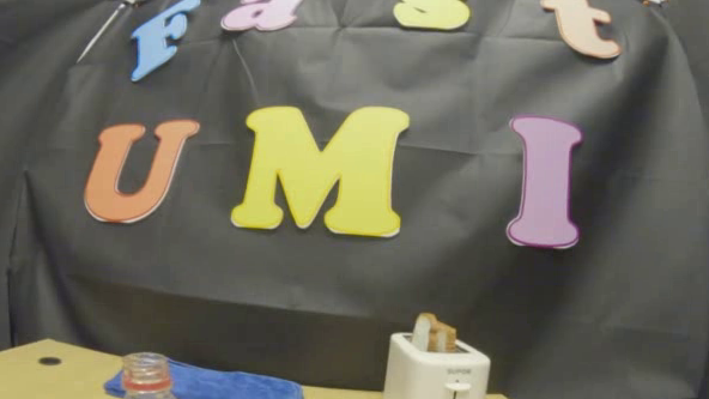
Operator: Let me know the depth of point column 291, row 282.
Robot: Roughly 77.0 cm
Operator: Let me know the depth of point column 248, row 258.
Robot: Roughly 80.0 cm
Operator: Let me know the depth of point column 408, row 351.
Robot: Roughly 52.9 cm
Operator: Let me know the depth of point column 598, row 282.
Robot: Roughly 63.7 cm
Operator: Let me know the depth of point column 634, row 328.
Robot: Roughly 57.9 cm
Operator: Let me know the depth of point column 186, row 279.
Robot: Roughly 80.8 cm
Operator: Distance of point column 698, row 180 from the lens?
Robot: Roughly 59.6 cm
